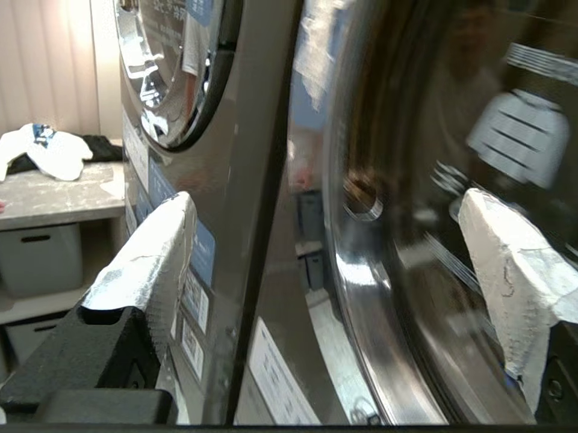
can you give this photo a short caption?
a robot gripper with white-wrapped fingers up close to laundry machines.

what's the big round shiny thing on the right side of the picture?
a washer or dryer door

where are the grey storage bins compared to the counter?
the grey bins are under the counter.

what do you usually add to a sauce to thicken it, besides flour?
cornstarch

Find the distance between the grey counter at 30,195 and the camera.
4.0ft

